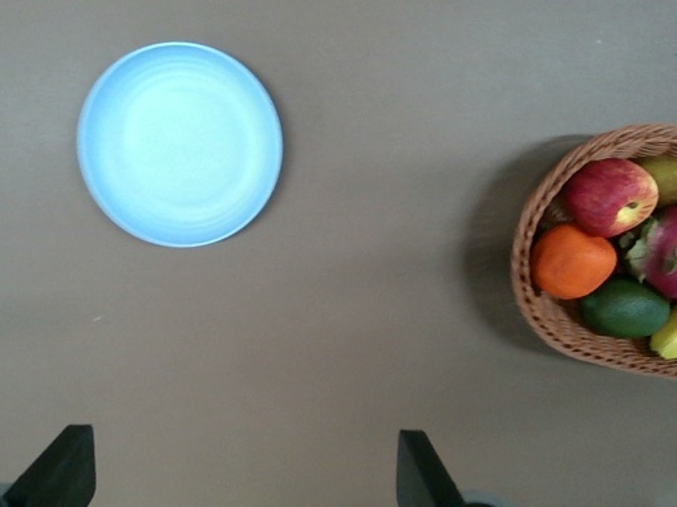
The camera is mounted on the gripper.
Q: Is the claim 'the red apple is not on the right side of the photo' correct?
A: no
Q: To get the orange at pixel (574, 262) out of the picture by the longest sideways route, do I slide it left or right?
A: left
